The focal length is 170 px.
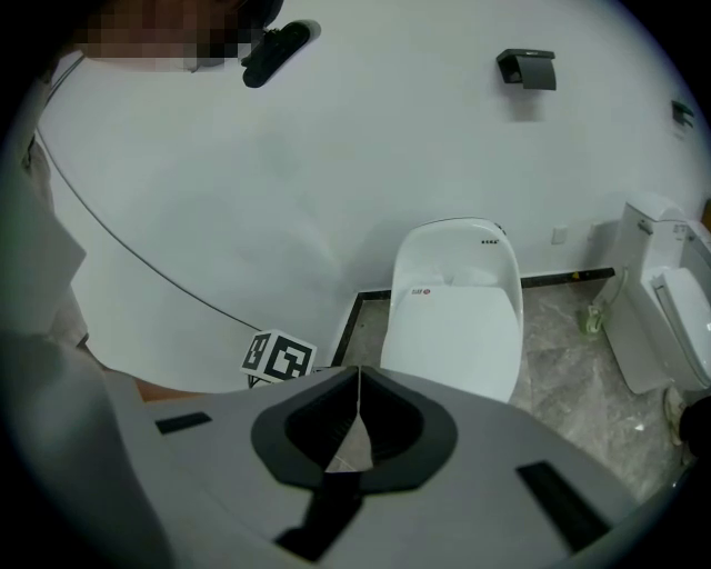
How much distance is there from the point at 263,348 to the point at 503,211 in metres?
0.92

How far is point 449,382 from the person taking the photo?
337 mm

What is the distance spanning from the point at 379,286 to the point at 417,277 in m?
0.57

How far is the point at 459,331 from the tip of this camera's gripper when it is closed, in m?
0.41

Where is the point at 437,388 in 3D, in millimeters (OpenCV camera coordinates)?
(40, 52, 73)

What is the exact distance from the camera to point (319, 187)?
73.4 centimetres

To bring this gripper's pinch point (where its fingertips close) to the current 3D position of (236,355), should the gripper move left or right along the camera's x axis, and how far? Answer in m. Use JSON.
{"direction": "left", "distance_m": 0.439}

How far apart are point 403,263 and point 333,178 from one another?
508 millimetres

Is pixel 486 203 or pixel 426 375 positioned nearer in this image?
pixel 426 375

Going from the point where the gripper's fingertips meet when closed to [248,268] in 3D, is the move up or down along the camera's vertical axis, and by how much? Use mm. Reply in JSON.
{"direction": "up", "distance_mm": 120}

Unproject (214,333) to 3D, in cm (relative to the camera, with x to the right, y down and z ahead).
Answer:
(-48.5, 16.4, 45.5)

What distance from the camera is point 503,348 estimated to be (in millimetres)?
320

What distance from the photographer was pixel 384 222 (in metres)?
0.79

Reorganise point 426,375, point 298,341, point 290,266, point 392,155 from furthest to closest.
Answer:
point 290,266 → point 392,155 → point 426,375 → point 298,341

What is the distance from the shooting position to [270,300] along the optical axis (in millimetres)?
665

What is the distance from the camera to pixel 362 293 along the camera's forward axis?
124.1 centimetres

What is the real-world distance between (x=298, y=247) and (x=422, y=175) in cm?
66.3

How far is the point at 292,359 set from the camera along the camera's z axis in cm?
19.7

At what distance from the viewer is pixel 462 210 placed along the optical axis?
624 mm

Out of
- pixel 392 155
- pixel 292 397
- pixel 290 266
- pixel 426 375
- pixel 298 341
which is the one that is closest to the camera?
pixel 292 397

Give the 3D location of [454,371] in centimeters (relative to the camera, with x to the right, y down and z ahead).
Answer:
(23.2, 20.8, 34.6)

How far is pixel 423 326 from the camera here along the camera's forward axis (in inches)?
18.11

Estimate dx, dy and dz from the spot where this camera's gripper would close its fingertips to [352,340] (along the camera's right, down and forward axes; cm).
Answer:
(-3.2, 31.8, 99.1)

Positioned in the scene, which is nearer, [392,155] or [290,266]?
[392,155]

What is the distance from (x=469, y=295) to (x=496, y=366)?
0.709 feet

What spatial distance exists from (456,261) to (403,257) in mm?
174
